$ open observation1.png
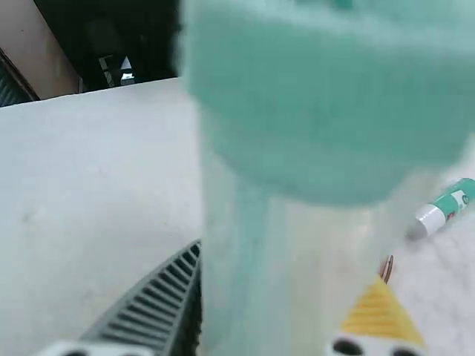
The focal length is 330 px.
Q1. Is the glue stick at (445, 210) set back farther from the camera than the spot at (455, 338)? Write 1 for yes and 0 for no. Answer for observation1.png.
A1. 1

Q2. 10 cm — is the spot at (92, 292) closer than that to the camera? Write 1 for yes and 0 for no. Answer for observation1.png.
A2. 0

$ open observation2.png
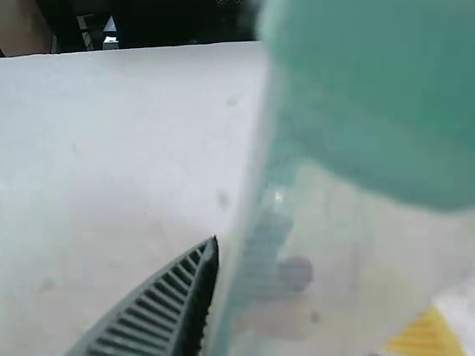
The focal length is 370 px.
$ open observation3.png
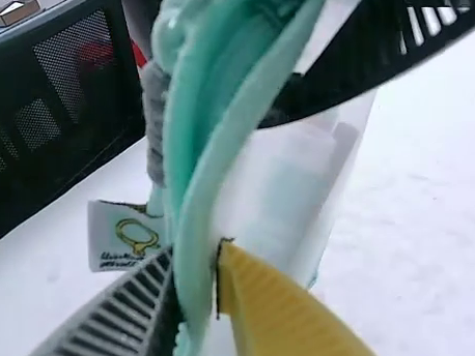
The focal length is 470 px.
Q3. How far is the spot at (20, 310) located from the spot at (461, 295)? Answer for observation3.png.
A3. 37.1 cm

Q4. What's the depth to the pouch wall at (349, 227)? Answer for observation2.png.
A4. 23.2 cm

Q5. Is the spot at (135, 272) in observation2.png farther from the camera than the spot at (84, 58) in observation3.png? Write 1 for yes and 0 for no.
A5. 0

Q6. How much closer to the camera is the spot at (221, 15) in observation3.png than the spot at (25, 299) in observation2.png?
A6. 13.0 cm

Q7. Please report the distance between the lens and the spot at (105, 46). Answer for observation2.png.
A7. 67.6 cm

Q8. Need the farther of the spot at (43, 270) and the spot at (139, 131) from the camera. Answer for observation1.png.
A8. the spot at (139, 131)

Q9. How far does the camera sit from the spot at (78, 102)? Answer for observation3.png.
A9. 69.9 cm

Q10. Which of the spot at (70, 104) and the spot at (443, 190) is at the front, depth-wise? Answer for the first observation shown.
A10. the spot at (443, 190)

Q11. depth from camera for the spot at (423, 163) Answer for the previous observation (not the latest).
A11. 21.9 cm

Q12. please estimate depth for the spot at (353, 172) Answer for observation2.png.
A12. 23.2 cm

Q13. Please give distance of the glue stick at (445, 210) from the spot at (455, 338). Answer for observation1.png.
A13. 9.3 cm

